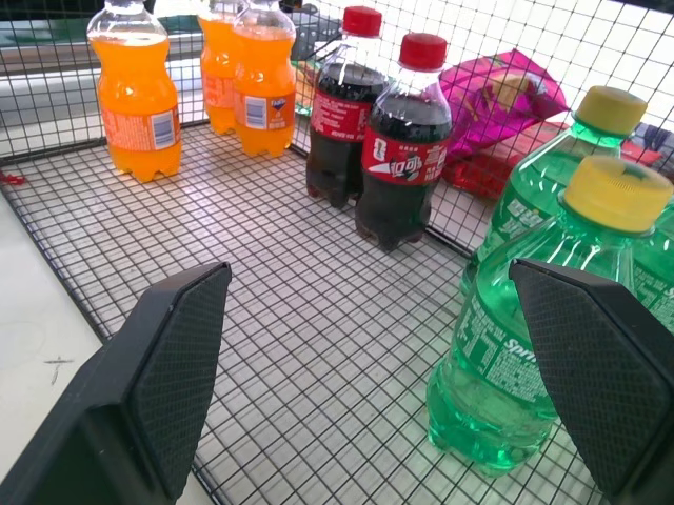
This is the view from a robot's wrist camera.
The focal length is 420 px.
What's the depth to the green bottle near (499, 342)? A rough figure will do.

About 17cm

